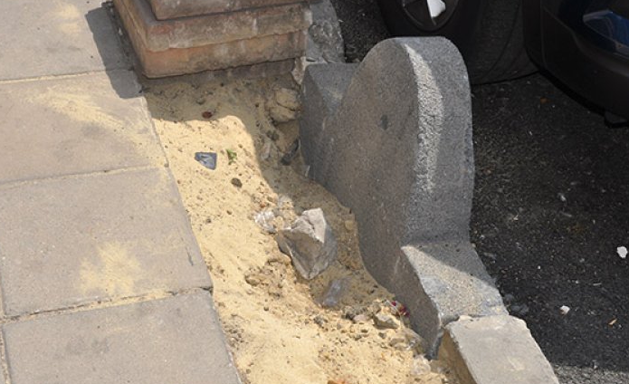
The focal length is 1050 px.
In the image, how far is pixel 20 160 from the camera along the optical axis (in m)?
3.68

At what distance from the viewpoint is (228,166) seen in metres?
3.94

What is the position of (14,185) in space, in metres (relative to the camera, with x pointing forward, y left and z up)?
(3.58, 1.04, 0.02)

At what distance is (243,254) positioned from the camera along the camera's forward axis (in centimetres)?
357

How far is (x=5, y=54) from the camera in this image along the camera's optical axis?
13.6 ft

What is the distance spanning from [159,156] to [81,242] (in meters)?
0.53

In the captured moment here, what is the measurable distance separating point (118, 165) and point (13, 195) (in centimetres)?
39

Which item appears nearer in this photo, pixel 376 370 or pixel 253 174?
pixel 376 370

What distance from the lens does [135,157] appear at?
3757 millimetres

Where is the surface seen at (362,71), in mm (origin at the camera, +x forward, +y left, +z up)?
(3602, -164, 414)

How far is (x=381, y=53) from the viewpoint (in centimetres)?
347

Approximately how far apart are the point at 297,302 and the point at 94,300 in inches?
26.9

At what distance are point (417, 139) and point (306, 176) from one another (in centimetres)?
92

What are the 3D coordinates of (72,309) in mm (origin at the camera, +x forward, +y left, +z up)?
(3165, 735, -357)

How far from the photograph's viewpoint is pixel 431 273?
3288mm

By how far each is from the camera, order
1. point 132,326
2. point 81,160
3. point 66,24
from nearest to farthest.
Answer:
point 132,326
point 81,160
point 66,24

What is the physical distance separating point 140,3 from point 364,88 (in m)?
0.99

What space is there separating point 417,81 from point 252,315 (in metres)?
0.90

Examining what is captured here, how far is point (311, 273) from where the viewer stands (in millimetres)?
3571

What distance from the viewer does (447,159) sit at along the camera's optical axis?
3313 millimetres

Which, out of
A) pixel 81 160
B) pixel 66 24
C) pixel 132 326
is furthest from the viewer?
pixel 66 24

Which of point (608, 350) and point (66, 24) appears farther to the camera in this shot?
point (66, 24)

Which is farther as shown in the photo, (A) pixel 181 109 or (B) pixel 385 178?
(A) pixel 181 109
